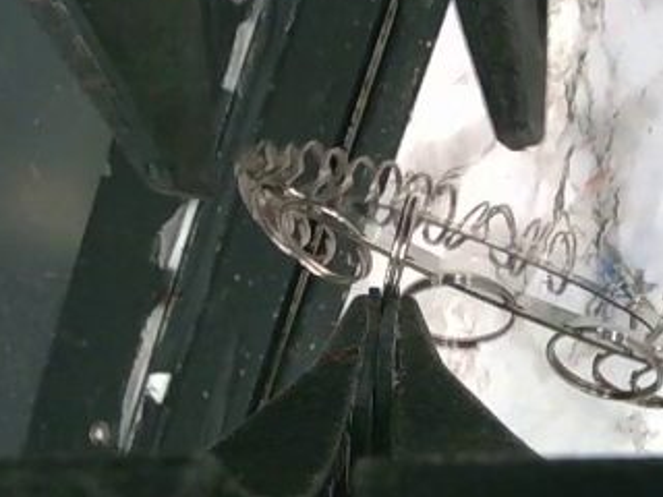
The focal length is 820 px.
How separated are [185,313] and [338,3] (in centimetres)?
17.3

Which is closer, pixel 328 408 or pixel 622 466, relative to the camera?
pixel 622 466

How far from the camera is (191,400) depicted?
0.425m

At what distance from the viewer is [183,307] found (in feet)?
1.397

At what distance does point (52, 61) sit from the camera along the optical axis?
46.0cm

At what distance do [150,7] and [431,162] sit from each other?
0.256 m

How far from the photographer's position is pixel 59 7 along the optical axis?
10.8cm

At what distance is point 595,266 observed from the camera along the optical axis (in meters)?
0.336

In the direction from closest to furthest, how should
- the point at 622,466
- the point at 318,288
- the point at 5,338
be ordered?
the point at 622,466
the point at 318,288
the point at 5,338

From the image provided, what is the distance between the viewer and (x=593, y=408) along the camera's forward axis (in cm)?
33.7

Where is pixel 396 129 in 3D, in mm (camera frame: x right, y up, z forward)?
(31, 56, 377)

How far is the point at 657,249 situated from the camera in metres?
0.325

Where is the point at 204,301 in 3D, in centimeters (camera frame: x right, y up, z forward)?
(-6.3, -2.6, 42.1)

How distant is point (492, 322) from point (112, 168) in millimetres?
218

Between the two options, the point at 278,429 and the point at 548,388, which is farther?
the point at 548,388

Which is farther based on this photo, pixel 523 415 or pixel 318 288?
pixel 318 288

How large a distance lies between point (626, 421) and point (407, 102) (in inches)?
6.73

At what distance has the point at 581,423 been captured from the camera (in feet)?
1.114

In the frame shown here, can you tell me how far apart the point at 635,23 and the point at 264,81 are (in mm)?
178

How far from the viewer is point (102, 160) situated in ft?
1.461

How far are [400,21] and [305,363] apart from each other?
17.0 cm

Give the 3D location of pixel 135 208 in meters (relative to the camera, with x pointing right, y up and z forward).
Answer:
(-0.101, 0.021, 0.436)

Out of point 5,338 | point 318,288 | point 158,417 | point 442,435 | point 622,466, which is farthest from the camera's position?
point 5,338
